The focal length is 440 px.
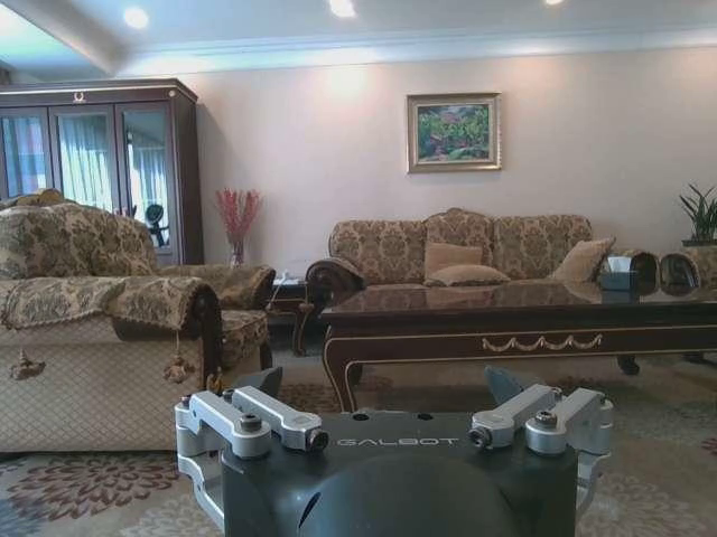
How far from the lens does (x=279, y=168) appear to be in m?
3.834

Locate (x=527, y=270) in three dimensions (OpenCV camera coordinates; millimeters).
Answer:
(1306, -31, 3436)

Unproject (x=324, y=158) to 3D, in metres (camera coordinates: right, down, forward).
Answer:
(-0.306, -1.004, 3.820)

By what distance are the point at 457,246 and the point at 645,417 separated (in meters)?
1.891

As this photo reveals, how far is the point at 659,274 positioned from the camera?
2.846 m

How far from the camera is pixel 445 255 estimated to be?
342.1 centimetres

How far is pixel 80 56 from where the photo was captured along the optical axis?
11.298 feet

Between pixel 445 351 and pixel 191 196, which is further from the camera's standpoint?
pixel 191 196

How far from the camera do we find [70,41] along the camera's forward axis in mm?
3274

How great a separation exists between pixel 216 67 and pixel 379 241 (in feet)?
6.850

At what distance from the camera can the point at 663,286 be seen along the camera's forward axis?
2.098m

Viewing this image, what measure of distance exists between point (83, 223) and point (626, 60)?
420.3 centimetres

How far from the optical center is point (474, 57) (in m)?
3.736

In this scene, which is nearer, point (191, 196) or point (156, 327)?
point (156, 327)

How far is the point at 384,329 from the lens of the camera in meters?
1.698

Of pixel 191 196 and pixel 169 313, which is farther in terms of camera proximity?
pixel 191 196

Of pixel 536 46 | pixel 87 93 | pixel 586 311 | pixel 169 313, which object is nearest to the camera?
pixel 169 313

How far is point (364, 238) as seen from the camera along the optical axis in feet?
11.609

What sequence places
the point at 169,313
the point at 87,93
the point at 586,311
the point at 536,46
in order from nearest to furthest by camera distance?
the point at 169,313 → the point at 586,311 → the point at 87,93 → the point at 536,46

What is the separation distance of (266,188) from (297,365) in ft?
5.596

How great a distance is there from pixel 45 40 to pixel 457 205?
11.053 feet

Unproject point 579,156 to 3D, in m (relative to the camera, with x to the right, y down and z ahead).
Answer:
(1.879, -1.010, 3.744)

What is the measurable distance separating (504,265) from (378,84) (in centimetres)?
187.1
